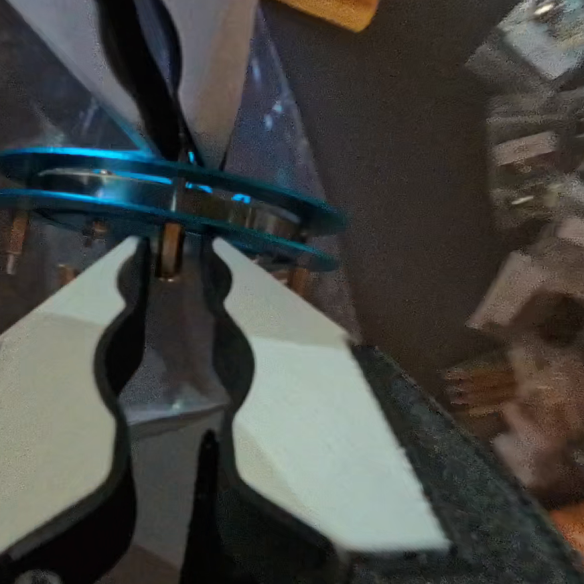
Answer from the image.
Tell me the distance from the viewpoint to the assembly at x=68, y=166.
132 mm
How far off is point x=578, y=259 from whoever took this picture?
299 mm
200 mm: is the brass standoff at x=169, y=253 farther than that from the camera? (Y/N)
N
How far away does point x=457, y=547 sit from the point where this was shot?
69 mm
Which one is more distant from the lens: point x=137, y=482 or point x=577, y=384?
point x=577, y=384
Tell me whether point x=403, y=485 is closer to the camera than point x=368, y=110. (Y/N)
Y
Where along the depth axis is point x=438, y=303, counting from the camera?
285 mm
